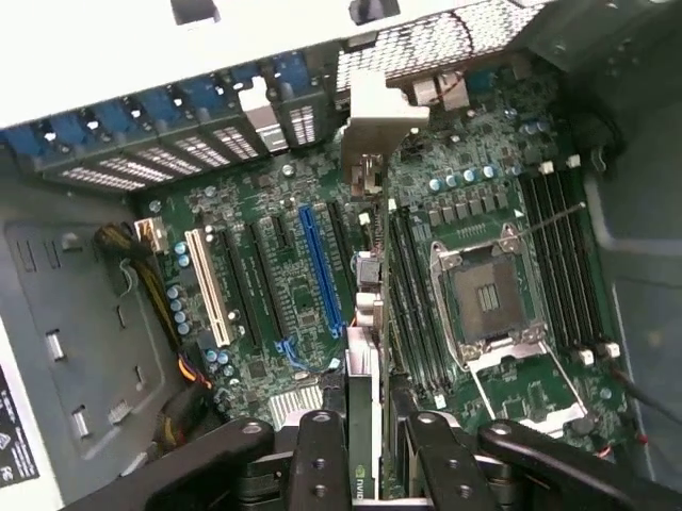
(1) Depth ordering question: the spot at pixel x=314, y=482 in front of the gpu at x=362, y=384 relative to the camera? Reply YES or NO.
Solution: YES
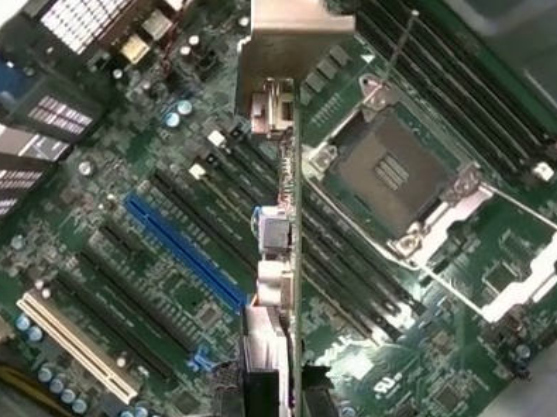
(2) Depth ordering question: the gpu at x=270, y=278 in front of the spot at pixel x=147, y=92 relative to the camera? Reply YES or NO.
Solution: YES
